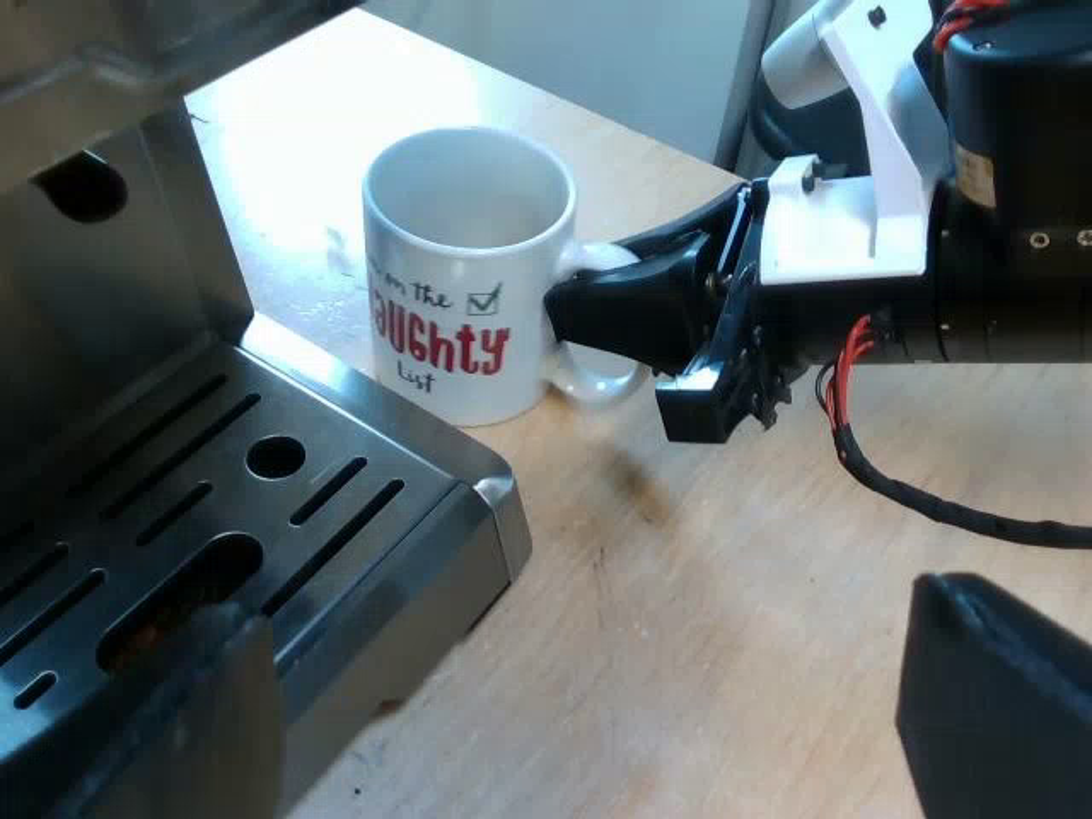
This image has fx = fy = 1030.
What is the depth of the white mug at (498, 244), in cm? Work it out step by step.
True span ~ 11.6 cm
Edge pixels: (488, 128), (515, 415)
Span in pixels = sqrt((515 - 488)**2 + (415 - 128)**2) = 288 px
Distance from the camera = focal length * true span / span in pixels = 1030 * 11.6 / 288 = 41.5 cm
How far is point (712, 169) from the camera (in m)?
0.58
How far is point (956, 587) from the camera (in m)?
0.11
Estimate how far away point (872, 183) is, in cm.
31.4
